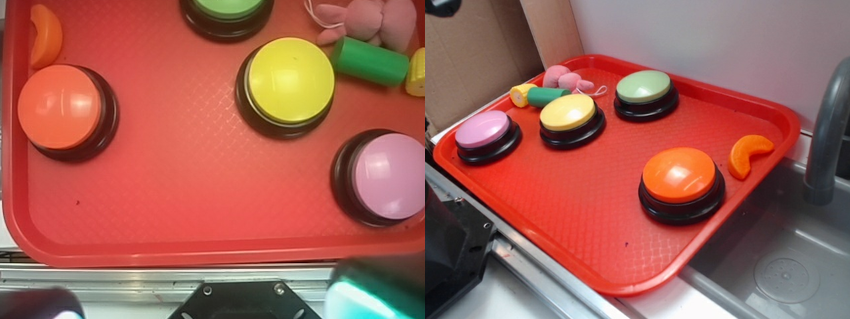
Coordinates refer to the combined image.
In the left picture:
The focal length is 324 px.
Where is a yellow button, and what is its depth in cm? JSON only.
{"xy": [287, 80], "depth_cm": 26.1}
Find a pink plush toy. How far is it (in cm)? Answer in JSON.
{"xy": [367, 20], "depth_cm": 27.0}
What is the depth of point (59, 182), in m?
0.29
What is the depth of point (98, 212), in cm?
29.1
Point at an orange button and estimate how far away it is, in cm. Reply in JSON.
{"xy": [64, 107], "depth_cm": 25.8}
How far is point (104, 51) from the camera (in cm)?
29.4
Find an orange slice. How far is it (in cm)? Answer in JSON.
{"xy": [46, 34], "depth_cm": 27.9}
